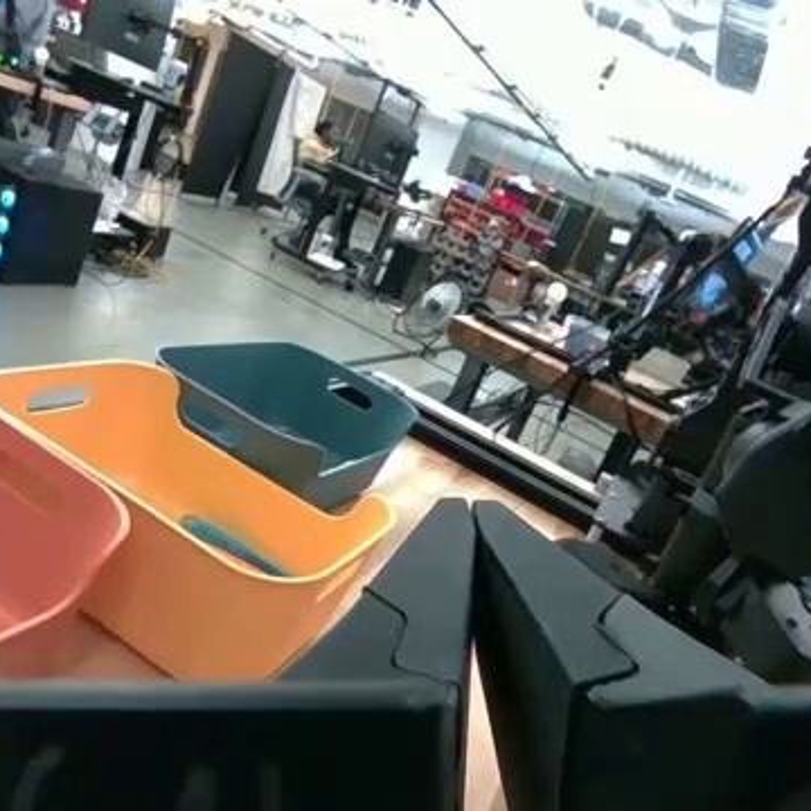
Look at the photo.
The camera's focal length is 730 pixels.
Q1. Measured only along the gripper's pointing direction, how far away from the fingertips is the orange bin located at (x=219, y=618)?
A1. It's 16.6 centimetres.

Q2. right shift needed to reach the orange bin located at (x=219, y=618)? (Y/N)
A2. N

